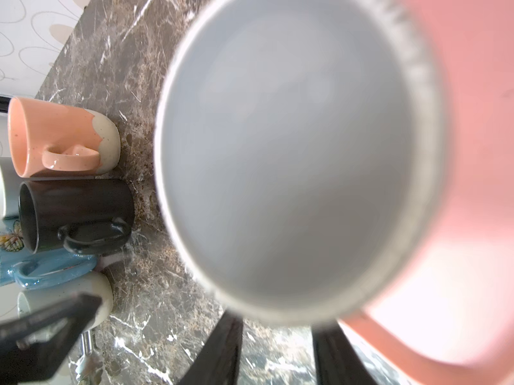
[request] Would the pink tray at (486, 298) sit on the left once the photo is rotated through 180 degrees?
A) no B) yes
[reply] B
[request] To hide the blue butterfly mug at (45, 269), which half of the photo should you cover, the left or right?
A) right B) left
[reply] B
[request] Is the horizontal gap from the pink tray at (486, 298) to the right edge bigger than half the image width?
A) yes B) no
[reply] B
